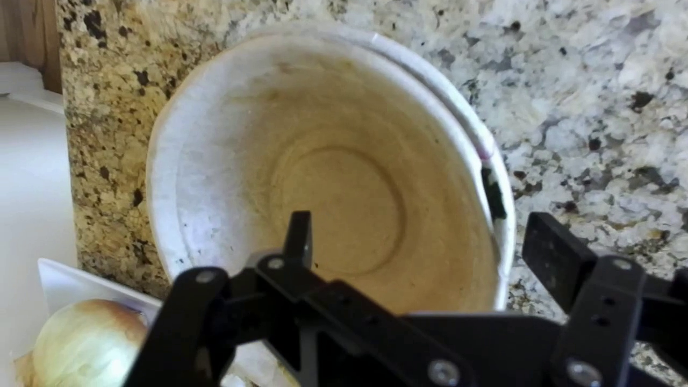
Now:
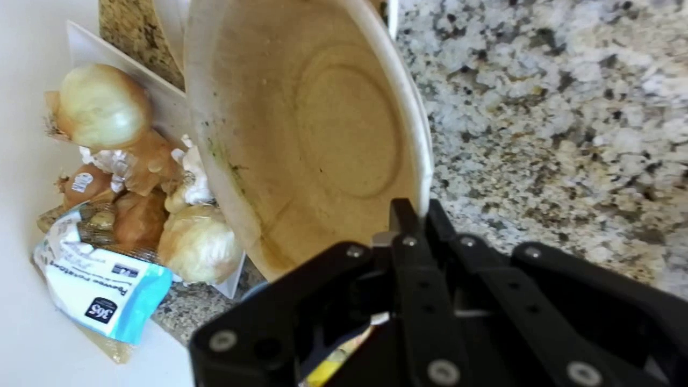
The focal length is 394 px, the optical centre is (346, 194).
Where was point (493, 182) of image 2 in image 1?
hidden
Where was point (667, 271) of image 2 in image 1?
out of view
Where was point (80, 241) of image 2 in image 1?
out of view
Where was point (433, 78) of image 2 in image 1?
hidden
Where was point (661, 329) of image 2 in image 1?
on the gripper
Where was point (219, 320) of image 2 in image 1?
on the gripper
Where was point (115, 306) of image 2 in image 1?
out of view
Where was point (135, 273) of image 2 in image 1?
out of view
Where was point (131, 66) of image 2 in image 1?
[122, 294]
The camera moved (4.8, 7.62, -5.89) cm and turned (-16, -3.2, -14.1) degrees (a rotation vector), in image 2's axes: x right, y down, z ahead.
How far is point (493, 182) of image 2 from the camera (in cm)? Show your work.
In image 1: hidden, so can't triangulate
Depth ≈ 32.0 cm
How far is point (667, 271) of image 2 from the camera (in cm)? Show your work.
In image 1: out of view, so can't triangulate
Depth ≈ 29.4 cm
